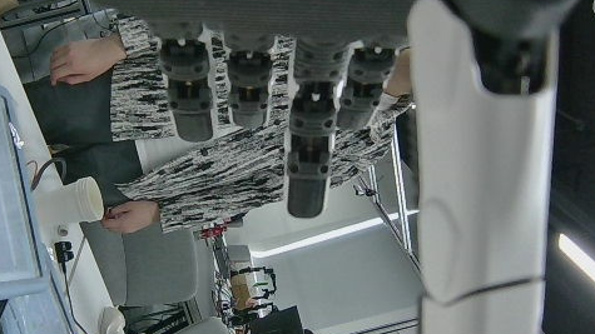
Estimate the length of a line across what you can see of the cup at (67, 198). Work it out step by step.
True span ≈ 7.0 cm
Edges: (65, 185), (73, 223)
Apparent span = sqrt((73 - 65)^2 + (223 - 185)^2) = 39 px
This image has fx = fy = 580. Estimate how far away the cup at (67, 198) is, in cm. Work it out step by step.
Distance = focal length * true span / apparent span = 580 * 7.0 / 39 = 104.1 cm
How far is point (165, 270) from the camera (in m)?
2.069
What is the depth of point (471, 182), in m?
0.085
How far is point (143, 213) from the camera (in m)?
1.447
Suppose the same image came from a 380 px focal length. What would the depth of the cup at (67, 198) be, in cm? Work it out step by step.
Distance = focal length * true span / apparent span = 380 * 7.0 / 39 = 68.2 cm
